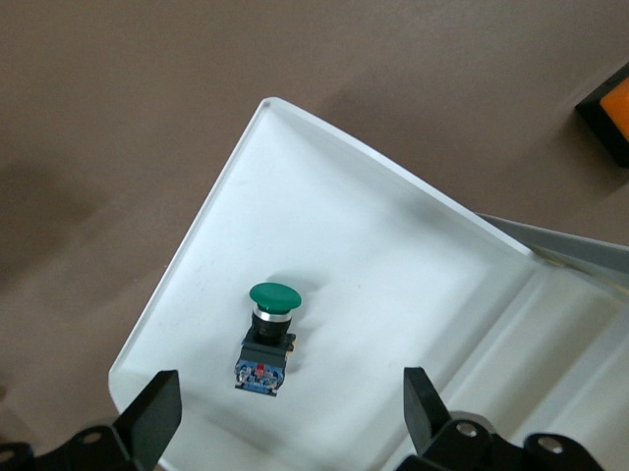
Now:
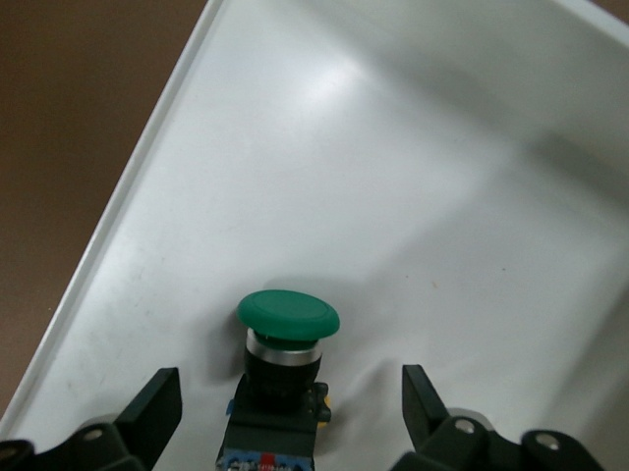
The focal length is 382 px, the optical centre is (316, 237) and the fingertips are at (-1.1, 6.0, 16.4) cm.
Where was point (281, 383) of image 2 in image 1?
[269, 330]
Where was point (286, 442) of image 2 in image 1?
[271, 359]
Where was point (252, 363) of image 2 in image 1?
[255, 319]
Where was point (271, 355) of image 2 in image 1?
[265, 316]
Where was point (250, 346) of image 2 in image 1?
[254, 311]
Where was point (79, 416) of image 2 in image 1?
[164, 341]
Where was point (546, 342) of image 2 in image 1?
[427, 318]
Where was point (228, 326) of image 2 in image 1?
[244, 299]
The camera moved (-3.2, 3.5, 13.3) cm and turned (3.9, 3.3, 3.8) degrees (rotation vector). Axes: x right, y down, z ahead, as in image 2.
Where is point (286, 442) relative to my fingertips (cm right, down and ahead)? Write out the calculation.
Same point in image 1: (271, 359)
Lens distortion: small
With the camera's turn undone = (271, 359) rotated by (-3.9, -3.3, -3.8) degrees = (256, 393)
Disparity in y = 393 - 442 = -49 px
Pixels from centre = 393 - 237 = 156 px
Depth = (focal length * move down - pixels from centre * move ahead) / disparity = (382 * 3.5 - 156 * 13.3) / (-49) = (1337 - 2074.8) / (-49) = -737.8 / (-49) = 15.1 cm
Right of the camera = (x - centre x) * depth / focal length = (286 - 316) * 15.1 / 382 = -1.2 cm
Down from the camera = (y - centre y) * depth / focal length = (442 - 237) * 15.1 / 382 = 8.1 cm
Offset = (right, down, depth) - fingertips = (-1.2, 8.1, 15.1) - (-1.1, 6.0, 16.4) = (-0.1, 2.1, -1.3) cm
Would the fingertips close on that exact spot? no
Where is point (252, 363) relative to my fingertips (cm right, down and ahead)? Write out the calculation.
Same point in image 1: (255, 319)
Lens distortion: small, but the parallax is too slight for a reliable depth
Depth by eye ≈ 15.1 cm
Right of the camera = (x - centre x) * depth / focal length = (252 - 316) * 15.1 / 382 = -2.5 cm
Down from the camera = (y - centre y) * depth / focal length = (363 - 237) * 15.1 / 382 = 5.0 cm
Offset = (right, down, depth) - fingertips = (-2.5, 5.0, 15.1) - (-1.1, 6.0, 16.4) = (-1.4, -1.0, -1.3) cm
Would the fingertips close on that exact spot? maybe
